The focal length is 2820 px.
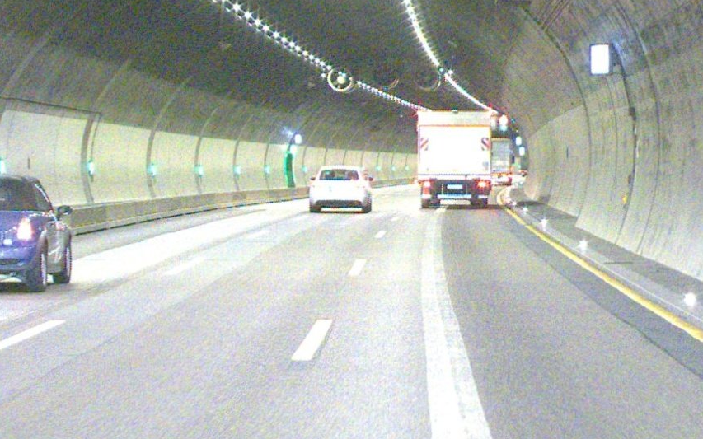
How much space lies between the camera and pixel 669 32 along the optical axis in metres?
42.7

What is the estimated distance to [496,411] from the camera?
707 inches

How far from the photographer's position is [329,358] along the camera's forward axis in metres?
22.6

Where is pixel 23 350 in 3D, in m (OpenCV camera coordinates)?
(-2.72, 1.08, 23.57)

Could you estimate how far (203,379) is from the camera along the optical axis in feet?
67.1

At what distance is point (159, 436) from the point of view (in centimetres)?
1611

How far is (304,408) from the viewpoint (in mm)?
18076

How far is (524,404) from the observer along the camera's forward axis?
18.3m

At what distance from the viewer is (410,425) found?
16.9 m

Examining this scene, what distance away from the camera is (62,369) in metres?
21.3
